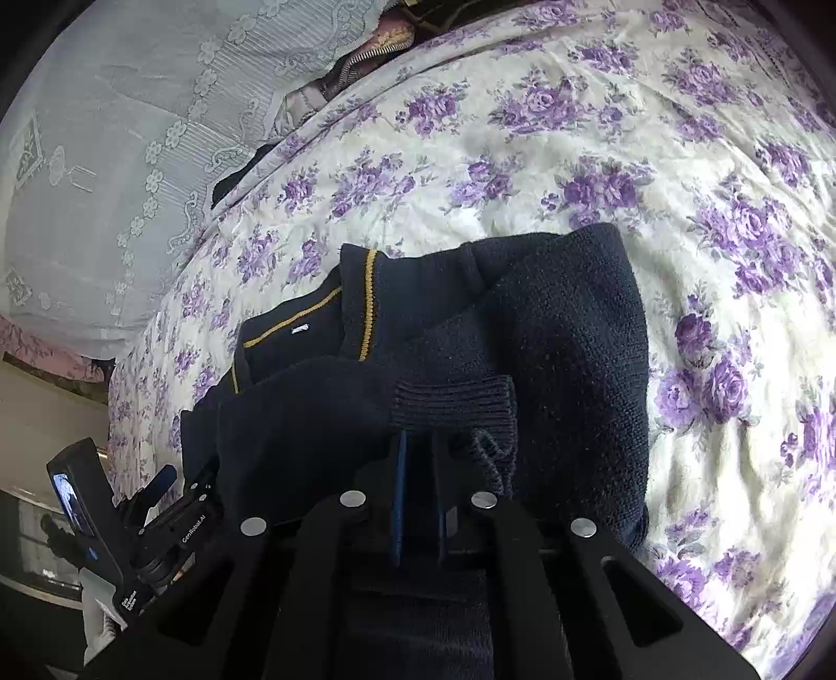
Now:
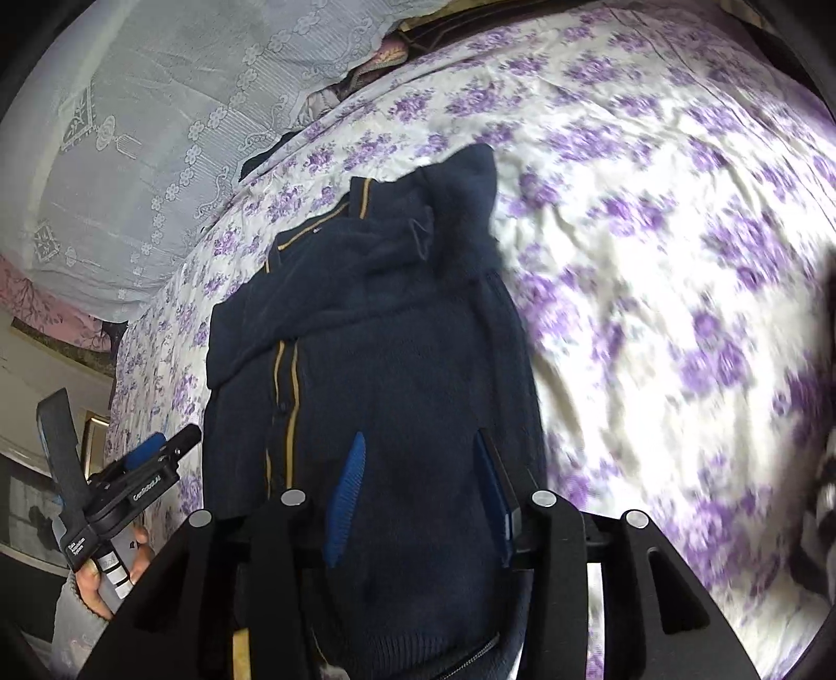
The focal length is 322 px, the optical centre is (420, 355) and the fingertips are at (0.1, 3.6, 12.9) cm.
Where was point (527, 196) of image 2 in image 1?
[695, 378]
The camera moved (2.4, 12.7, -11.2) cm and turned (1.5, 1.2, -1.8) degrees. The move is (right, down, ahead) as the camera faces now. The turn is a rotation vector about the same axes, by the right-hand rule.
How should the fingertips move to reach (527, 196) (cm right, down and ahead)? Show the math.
In image 1: (695, 378)
Lens distortion: too large to triangulate
Depth: about 20.1 cm
Right of the camera: about 7.7 cm
Down from the camera: about -11.4 cm
Offset = (right, down, depth) - fingertips = (7.7, -11.4, 20.1) - (0.1, 3.6, 12.9) = (7.6, -15.0, 7.2) cm
Is that point where the fingertips would close? no
